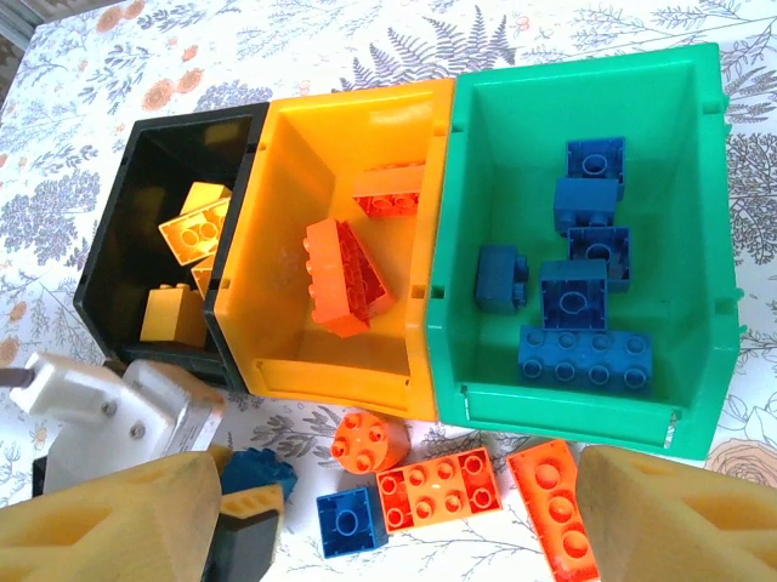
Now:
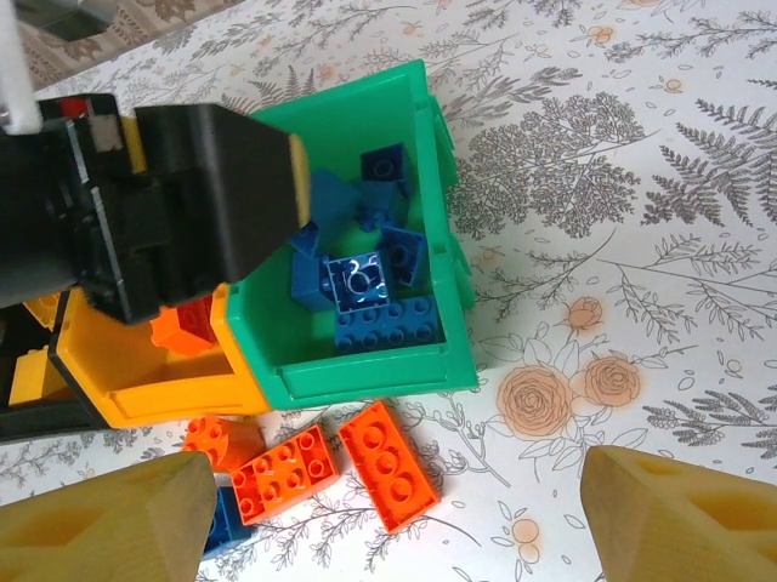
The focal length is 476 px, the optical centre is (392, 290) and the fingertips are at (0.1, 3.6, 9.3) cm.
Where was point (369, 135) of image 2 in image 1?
[598, 124]
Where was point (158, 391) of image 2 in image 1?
[313, 371]
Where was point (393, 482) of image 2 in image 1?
[568, 533]
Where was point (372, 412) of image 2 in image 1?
[549, 448]
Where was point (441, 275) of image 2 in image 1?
[724, 341]
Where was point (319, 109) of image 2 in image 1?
[552, 85]
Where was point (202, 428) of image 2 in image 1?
[358, 425]
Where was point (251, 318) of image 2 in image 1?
[451, 328]
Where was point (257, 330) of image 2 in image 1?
[451, 341]
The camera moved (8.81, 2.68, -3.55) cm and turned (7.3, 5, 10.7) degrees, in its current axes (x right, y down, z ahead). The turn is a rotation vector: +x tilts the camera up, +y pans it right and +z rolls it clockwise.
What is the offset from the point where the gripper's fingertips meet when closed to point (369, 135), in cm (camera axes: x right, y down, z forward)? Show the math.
In image 1: (598, 124)
Lens distortion: small
Without the rotation = (598, 124) rotated by (-7.3, -5, -10.7) degrees = (518, 164)
Shift in x = 518 - 369 = 149 px
Pixels from centre = 518 - 392 = 126 px
Depth = (focal length * move right - pixels from centre * move ahead) / shift = (476 * 8.81 - 126 * (-3.55)) / 149 = (4193.56 - (-447.3)) / 149 = 4640.86 / 149 = 31.1 cm
Right of the camera = (x - centre x) * depth / focal length = (369 - 392) * 31.1 / 476 = -1.5 cm
Down from the camera = (y - centre y) * depth / focal length = (135 - 290) * 31.1 / 476 = -10.1 cm
From the fingertips = (right, down, depth) - fingertips = (-1.5, -10.1, 31.1) - (0.1, 3.6, 9.3) = (-1.6, -13.7, 21.8) cm
Between the fingers? no
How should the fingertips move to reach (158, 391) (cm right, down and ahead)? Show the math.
In image 1: (313, 371)
Lens distortion: small
Without the rotation = (313, 371) rotated by (-7.3, -5, -10.7) degrees = (290, 455)
Shift in x = 290 - 158 = 132 px
Pixels from centre = 290 - 392 = -102 px
Depth = (focal length * move right - pixels from centre * move ahead) / shift = (476 * 8.81 - (-102) * (-3.55)) / 132 = (4193.56 - 362.1) / 132 = 3831.46 / 132 = 29.0 cm
Right of the camera ~ -14.4 cm
Down from the camera ~ 6.2 cm
From the fingertips = (right, down, depth) - fingertips = (-14.4, 6.2, 29.0) - (0.1, 3.6, 9.3) = (-14.5, 2.6, 19.7) cm
Between the fingers? no
